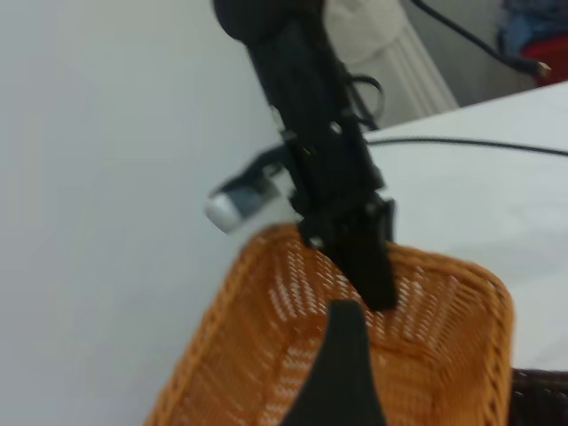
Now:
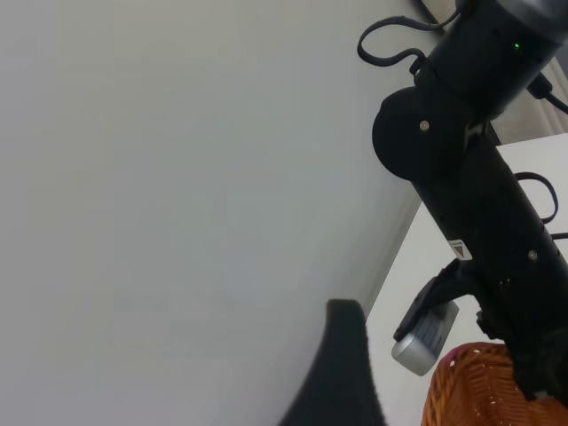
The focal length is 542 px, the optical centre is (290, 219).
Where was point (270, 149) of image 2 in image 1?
[139, 147]
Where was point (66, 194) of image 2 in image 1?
out of view
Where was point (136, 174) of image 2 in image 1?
out of view
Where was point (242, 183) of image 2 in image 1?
[110, 184]
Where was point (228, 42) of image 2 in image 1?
[82, 34]
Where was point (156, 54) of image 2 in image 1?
out of view
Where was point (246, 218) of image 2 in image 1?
[117, 222]
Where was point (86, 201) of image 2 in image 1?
out of view
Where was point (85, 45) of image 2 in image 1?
out of view
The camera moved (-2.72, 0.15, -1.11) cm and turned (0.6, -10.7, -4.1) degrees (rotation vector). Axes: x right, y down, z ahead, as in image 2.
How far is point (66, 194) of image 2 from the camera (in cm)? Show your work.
Same point in image 1: out of view, so can't triangulate
Depth ≈ 58.5 cm
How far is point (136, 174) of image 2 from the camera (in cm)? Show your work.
Same point in image 1: out of view, so can't triangulate
Depth ≈ 64.0 cm
